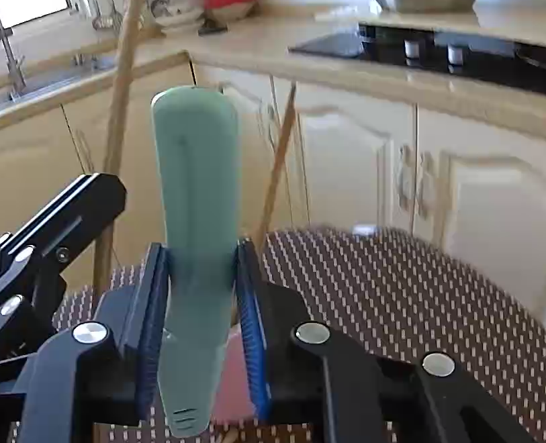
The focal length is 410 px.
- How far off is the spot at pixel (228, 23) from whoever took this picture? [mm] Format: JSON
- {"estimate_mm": 1579}
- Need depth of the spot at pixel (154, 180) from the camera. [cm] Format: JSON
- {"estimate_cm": 131.4}
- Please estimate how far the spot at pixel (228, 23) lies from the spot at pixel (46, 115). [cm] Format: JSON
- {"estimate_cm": 91.2}
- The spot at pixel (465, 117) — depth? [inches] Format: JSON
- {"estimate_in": 23.8}
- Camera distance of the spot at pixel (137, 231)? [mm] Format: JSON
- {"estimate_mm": 1347}
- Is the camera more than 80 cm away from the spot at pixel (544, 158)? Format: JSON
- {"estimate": false}
